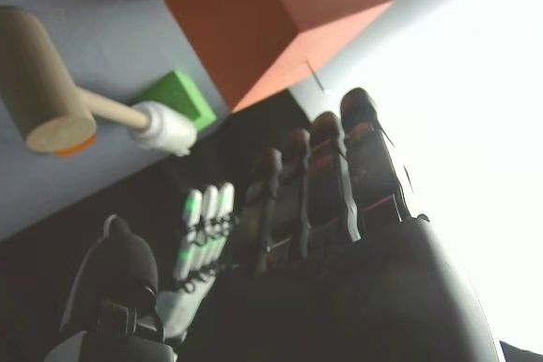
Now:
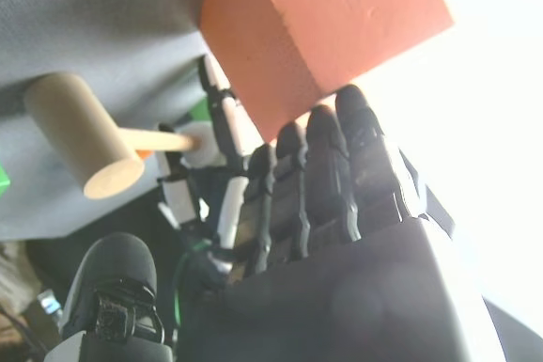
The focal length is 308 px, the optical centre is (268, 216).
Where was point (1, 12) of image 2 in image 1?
out of view
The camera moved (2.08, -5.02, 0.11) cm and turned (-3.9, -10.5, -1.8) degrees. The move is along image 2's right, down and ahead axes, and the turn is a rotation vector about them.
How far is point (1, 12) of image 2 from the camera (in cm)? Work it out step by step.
Match in image 1: out of view, so can't triangulate
Depth ≈ 13.4 cm
